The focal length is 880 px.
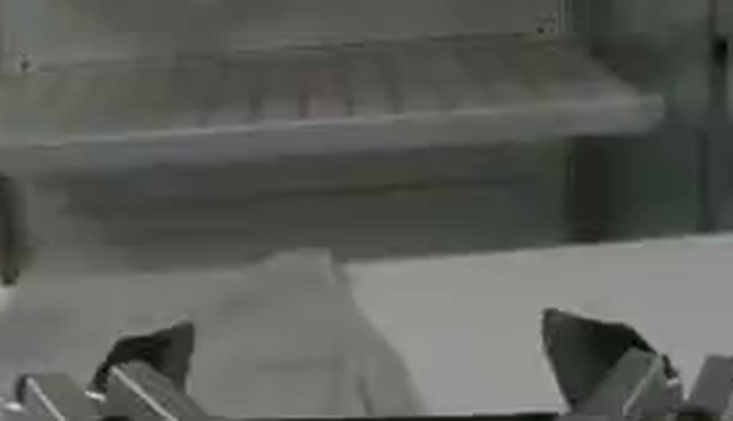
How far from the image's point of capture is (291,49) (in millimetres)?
1334

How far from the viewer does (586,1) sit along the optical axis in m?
1.32

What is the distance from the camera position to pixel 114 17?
1.30 meters

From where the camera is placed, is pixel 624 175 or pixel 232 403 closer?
pixel 232 403

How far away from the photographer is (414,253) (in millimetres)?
1434

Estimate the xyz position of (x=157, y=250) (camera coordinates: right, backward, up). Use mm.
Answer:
(-338, -1413, -63)

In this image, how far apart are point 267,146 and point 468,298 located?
0.58 m

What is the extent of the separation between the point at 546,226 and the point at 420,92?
44.4 centimetres

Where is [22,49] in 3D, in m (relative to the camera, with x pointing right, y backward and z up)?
(-0.524, -1.307, 0.245)

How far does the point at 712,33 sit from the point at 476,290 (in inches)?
23.15

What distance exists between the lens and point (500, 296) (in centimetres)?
44.9

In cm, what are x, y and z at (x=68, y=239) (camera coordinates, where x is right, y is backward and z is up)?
(-47.7, -139.6, -4.6)

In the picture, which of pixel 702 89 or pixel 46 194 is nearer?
pixel 702 89

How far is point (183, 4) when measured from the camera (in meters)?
1.30

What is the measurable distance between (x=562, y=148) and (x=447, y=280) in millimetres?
966

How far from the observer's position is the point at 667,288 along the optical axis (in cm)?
44.5

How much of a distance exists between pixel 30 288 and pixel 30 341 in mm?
63

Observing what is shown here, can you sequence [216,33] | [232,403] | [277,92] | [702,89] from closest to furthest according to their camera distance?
1. [232,403]
2. [702,89]
3. [277,92]
4. [216,33]

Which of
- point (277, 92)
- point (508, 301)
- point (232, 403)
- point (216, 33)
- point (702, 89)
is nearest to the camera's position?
point (232, 403)

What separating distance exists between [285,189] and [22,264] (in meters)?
0.44

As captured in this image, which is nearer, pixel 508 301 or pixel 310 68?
pixel 508 301

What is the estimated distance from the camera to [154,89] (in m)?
1.17

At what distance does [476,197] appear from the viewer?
1.41m
